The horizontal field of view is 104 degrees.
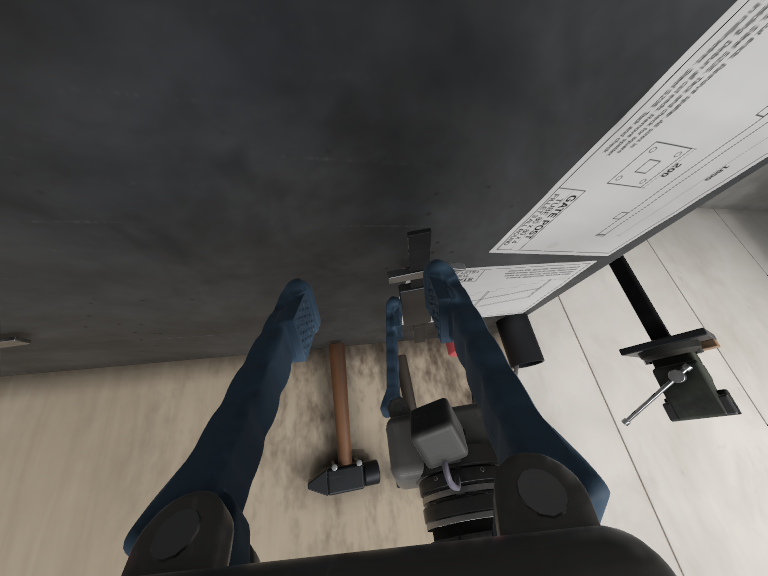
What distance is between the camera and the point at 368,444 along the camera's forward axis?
1.906ft

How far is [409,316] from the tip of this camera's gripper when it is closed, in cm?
20.4

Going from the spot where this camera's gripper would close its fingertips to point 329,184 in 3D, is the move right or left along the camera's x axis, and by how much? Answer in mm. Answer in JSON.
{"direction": "left", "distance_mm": 37}

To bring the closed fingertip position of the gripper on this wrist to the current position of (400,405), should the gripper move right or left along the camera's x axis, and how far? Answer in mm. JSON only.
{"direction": "right", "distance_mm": 22}

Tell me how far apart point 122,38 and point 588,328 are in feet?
5.29

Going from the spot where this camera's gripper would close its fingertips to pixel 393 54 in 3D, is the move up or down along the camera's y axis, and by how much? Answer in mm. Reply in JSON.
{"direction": "up", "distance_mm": 137}

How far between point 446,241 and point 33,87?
1.068 feet

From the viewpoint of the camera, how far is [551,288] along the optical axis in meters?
0.54

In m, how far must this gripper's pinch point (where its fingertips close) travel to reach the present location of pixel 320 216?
0.14

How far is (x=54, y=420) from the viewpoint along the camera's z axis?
1.658 ft

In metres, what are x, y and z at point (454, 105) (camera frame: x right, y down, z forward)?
(0.048, -0.123, 0.204)

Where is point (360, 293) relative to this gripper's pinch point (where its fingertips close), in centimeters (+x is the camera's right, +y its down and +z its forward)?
(-2.6, 0.3, 26.4)

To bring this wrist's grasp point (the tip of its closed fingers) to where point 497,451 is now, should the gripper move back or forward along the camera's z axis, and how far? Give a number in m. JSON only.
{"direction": "back", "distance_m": 0.088}

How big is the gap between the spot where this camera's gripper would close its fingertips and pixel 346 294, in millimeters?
264

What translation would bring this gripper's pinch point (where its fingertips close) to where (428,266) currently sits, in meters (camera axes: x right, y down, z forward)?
(0.032, -0.016, -0.014)

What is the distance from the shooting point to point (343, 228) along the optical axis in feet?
0.99

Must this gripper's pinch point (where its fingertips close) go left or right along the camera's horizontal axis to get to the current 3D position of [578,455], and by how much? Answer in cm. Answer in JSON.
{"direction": "right", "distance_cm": 5.3}

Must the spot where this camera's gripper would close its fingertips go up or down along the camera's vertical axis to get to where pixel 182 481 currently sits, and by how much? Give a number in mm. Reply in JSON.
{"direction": "down", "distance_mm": 44}

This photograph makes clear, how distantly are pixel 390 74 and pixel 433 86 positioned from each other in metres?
0.03

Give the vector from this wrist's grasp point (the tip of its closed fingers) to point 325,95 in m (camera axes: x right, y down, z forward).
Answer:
(-0.028, -0.123, 0.009)
